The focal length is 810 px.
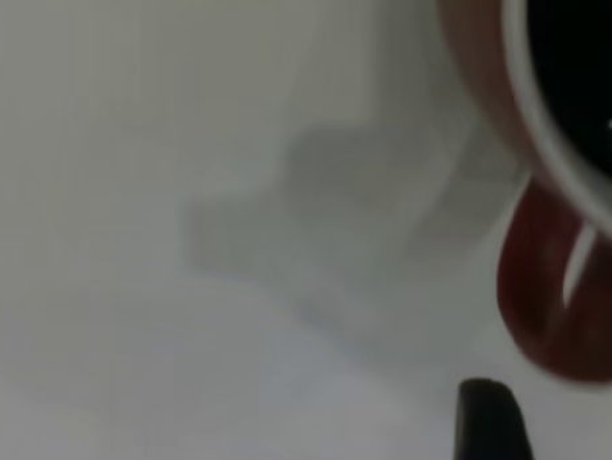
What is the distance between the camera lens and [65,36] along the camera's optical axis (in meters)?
0.21

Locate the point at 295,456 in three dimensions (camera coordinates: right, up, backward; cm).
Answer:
(-0.3, -6.9, -24.5)

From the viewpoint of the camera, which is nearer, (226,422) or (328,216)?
(328,216)

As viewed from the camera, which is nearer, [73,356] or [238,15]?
[238,15]

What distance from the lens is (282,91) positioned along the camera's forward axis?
0.674ft

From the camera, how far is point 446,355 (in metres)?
0.23

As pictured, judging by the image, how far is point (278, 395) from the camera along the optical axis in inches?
9.36

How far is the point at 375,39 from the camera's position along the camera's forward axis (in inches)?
7.80

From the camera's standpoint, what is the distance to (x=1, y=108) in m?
0.22

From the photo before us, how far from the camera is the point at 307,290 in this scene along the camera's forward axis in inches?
8.83

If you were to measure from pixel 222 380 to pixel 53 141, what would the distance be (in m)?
0.08

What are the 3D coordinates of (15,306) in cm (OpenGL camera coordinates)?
(-8.2, -2.2, -23.7)

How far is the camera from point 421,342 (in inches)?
8.88

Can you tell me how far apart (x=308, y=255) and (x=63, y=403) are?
90 mm

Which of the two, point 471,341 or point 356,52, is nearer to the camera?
point 356,52

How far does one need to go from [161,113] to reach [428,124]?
0.07 meters

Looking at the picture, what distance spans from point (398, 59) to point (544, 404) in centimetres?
10.6
